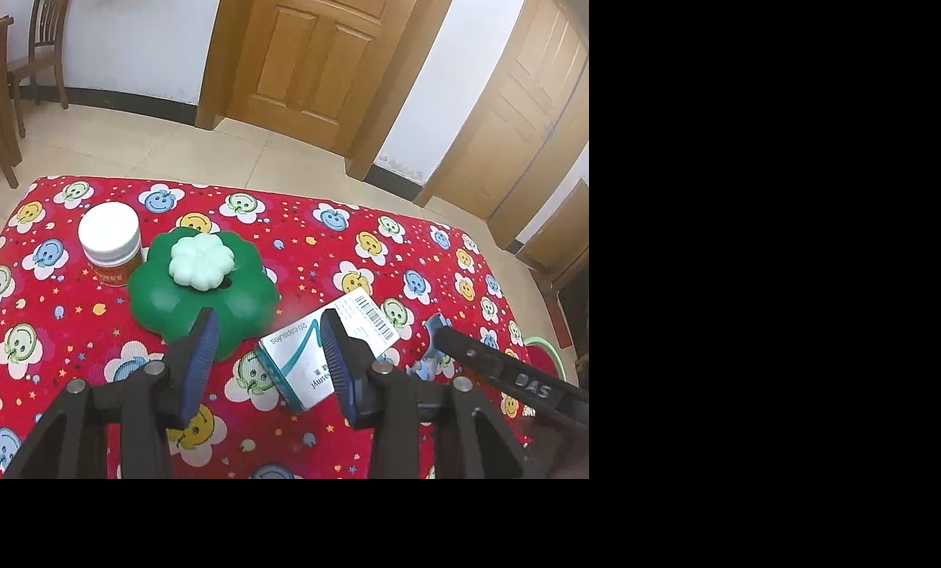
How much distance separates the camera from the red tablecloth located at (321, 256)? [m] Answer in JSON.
{"estimate_m": 0.23}
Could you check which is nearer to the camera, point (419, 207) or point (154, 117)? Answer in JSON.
{"estimate": "point (154, 117)"}
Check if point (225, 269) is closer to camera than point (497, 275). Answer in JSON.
{"estimate": true}
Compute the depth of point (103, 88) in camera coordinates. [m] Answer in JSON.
{"estimate_m": 1.19}
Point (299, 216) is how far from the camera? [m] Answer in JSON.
{"estimate_m": 0.26}
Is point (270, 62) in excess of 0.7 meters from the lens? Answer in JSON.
{"estimate": true}
